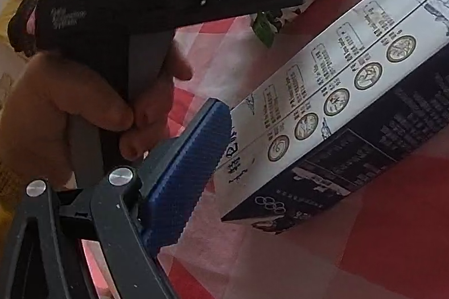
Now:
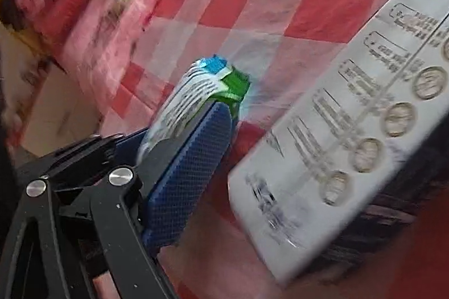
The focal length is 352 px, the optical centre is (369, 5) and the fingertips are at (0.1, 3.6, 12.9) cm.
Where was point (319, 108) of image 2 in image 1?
[289, 80]
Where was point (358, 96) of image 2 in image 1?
[317, 76]
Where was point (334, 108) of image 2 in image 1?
[298, 82]
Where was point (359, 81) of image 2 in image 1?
[323, 64]
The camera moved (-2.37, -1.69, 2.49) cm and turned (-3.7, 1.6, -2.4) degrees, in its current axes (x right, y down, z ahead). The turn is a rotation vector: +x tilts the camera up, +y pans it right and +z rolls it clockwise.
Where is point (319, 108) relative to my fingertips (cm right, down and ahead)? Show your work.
Match in image 1: (289, 80)
Lens distortion: small
With the camera's turn undone = (289, 80) rotated by (3.7, -1.6, 2.4) degrees = (277, 53)
Shift in y = 53 - 108 = -55 px
Pixels from centre = 53 - 5 = 48 px
Depth = (focal length * move down - pixels from centre * move ahead) / shift = (352 * (-1.69) - 48 * 2.49) / (-55) = (-594.88 - 119.52) / (-55) = -714.4 / (-55) = 13.0 cm
Right of the camera = (x - centre x) * depth / focal length = (319 - 369) * 13.0 / 352 = -1.8 cm
Down from the camera = (y - centre y) * depth / focal length = (108 - 5) * 13.0 / 352 = 3.8 cm
From the fingertips = (right, down, depth) - fingertips = (-1.8, 3.8, 13.0) - (0.1, 3.6, 12.9) = (-1.9, 0.2, 0.1) cm
Is that point where the fingertips would close? maybe
